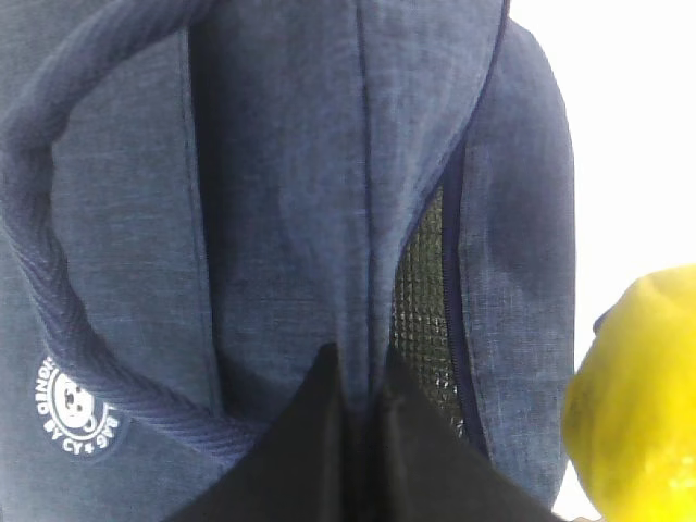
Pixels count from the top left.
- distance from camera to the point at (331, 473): 7 centimeters
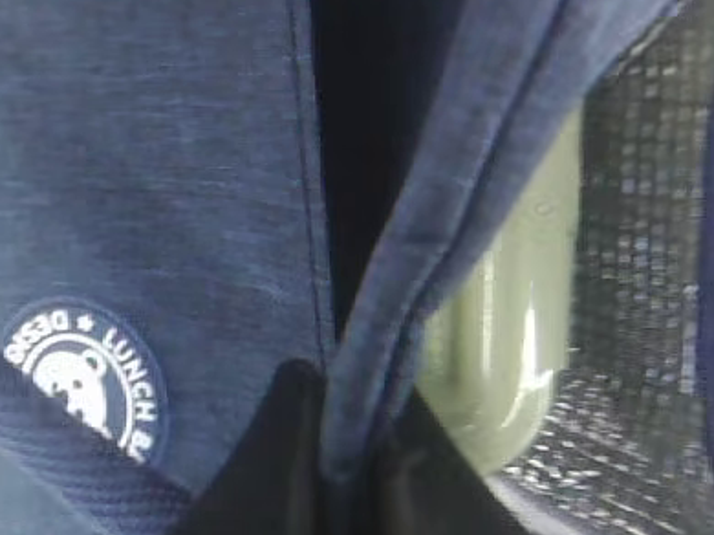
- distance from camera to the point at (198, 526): 8 centimeters
